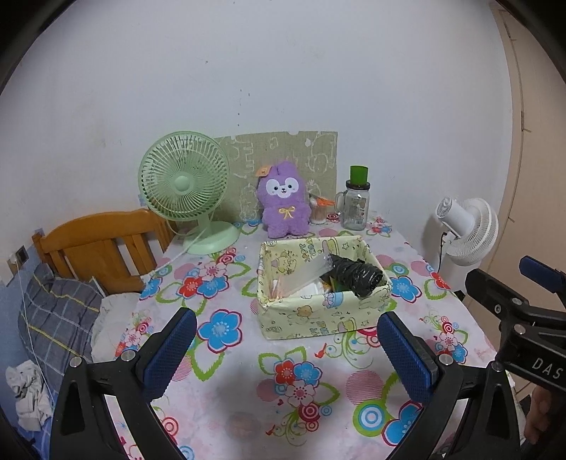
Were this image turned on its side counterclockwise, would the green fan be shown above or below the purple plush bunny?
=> Below.
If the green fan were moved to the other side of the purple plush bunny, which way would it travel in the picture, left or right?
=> Right.
